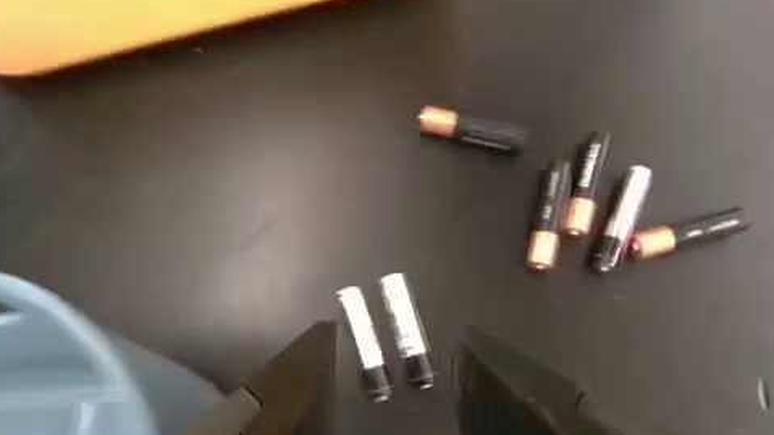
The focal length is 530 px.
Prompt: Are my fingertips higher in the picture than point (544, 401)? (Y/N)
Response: Y.

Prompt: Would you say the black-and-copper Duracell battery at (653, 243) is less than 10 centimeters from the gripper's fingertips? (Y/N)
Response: N

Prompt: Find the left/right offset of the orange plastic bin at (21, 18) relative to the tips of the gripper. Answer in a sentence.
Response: The side-to-side move that centers the gripper on the orange plastic bin at (21, 18) is 13.2 centimeters to the left.

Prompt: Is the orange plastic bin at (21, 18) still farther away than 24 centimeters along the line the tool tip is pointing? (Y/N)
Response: N

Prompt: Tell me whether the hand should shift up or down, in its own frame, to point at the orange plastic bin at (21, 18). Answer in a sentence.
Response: For pointing at the orange plastic bin at (21, 18), the required vertical shift in gripper coordinates is up.

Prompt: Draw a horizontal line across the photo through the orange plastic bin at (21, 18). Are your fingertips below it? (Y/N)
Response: Y.

